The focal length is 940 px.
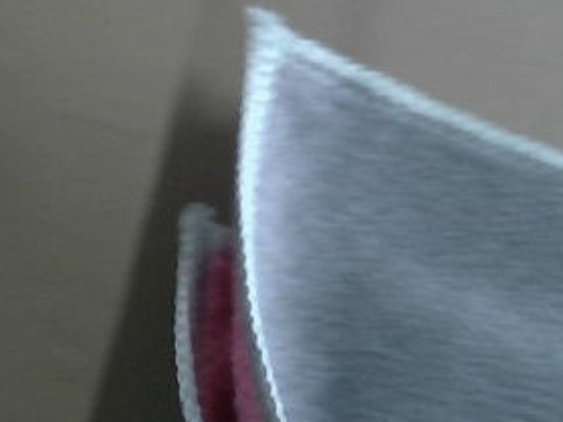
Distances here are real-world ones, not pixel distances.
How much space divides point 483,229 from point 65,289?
0.292ft

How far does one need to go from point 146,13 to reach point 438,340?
0.092 meters

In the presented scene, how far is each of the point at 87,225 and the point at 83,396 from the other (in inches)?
1.34

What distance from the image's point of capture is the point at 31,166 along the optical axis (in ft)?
0.612

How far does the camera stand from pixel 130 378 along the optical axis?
188 millimetres

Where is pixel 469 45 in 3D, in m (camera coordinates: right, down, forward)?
(0.041, -0.036, 0.206)

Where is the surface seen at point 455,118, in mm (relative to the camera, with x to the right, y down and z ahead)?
(38, -20, 204)

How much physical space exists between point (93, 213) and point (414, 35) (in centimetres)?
7.8

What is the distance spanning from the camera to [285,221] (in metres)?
0.196

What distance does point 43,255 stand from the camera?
18.6cm

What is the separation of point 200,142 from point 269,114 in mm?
16

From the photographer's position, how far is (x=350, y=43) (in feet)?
0.658

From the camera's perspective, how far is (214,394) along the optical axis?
18.6 centimetres

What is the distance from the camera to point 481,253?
0.666 ft

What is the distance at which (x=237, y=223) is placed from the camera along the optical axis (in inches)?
7.57

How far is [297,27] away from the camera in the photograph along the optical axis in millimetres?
199

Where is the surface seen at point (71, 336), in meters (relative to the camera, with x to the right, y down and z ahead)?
(-0.042, 0.025, 0.186)
